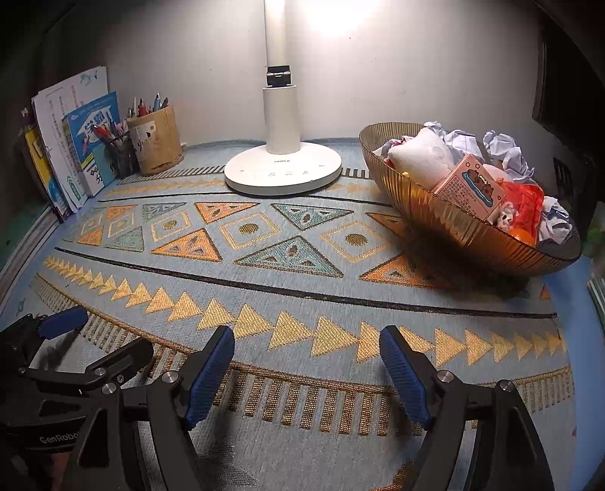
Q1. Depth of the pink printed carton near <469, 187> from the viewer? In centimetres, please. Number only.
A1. 12.1

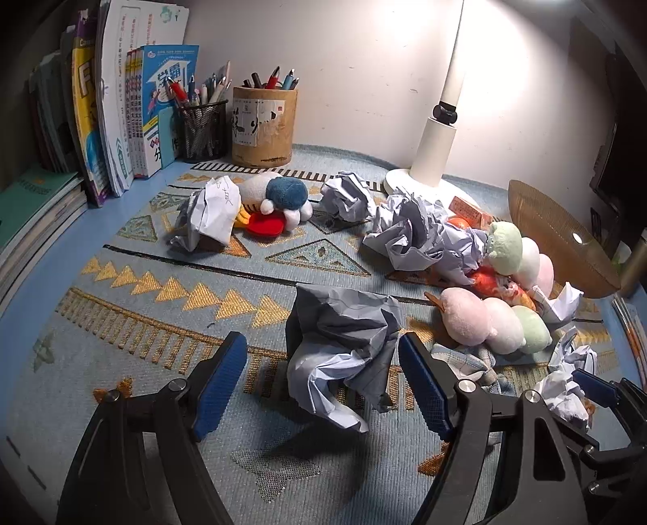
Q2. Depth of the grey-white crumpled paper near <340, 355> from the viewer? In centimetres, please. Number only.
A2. 9.3

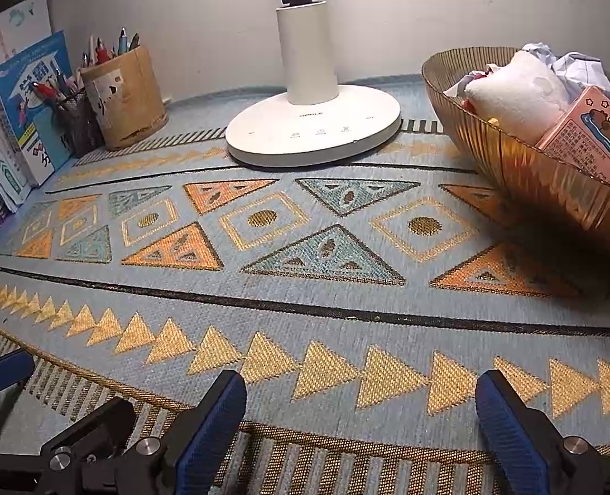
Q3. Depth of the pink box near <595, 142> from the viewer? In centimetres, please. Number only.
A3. 10.1

